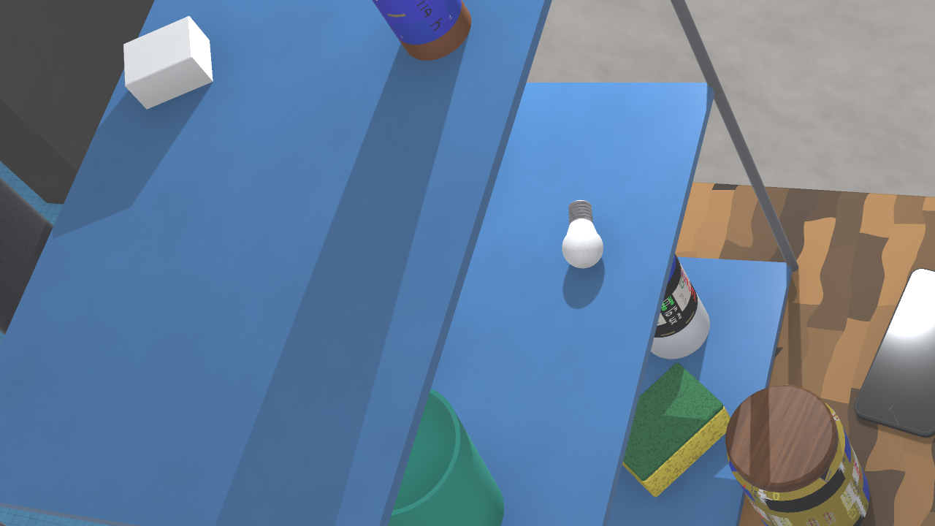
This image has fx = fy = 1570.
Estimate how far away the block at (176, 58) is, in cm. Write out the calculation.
True size ≈ 5.6 cm
Endpoints: (125, 80), (209, 45)
Size in the image = sqrt((209 - 125)^2 + (80 - 45)^2) = 91 px
Depth = focal length * true size / size in the image = 1570 * 5.6 / 91 = 96.6 cm
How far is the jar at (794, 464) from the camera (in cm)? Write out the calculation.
True size ≈ 8.5 cm
Endpoints: (742, 488), (848, 440)
Size in the image = sqrt((848 - 742)^2 + (488 - 440)^2) = 116 px
Depth = focal length * true size / size in the image = 1570 * 8.5 / 116 = 115.0 cm
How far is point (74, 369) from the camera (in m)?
0.873
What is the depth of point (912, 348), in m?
1.261
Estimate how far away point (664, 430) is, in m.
1.264
